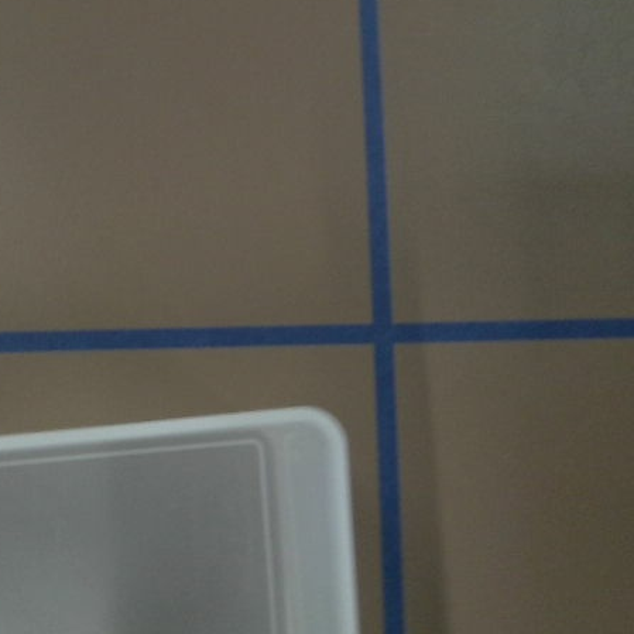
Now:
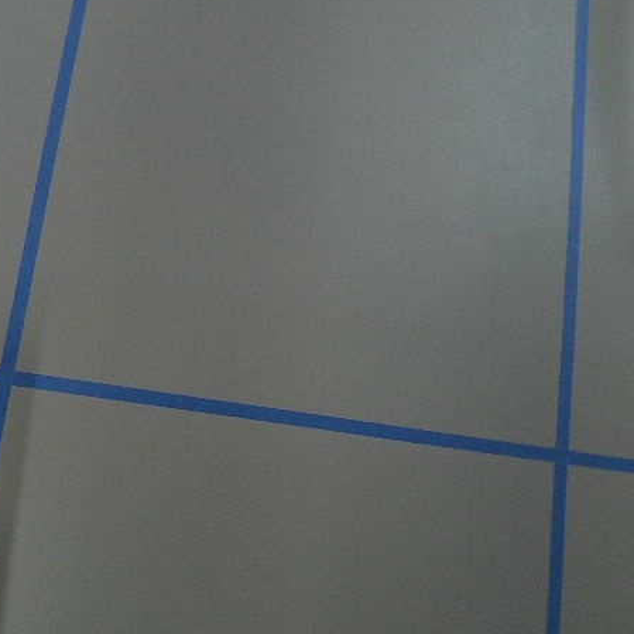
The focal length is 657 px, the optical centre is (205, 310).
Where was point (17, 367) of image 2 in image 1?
[395, 319]
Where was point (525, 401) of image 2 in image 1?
out of view
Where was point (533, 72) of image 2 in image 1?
out of view
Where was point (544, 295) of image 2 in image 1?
out of view
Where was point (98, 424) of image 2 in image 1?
[513, 375]
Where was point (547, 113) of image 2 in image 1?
out of view
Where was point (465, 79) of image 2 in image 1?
out of view
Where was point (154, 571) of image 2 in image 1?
[628, 552]
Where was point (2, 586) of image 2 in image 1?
[443, 604]
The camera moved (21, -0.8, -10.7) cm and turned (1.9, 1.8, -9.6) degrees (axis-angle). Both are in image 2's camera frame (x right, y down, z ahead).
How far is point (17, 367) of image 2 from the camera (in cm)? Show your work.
Match in image 1: (395, 319)
Lens distortion: small
Without the rotation = (395, 319) rotated by (-1.9, -1.8, 9.6) degrees = (367, 370)
Shift in x = 367 - 17 = 350 px
Pixels from centre = 367 - 205 = 162 px
Depth = (focal length · move right - pixels from centre · move ahead) / shift = (657 · 21 - 162 · (-10.7)) / 350 = (13797 - (-1733.4)) / 350 = 15530.4 / 350 = 44.4 cm
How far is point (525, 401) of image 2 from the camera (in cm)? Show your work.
Match in image 1: out of view, so can't triangulate
Estimated depth ≈ 47.8 cm
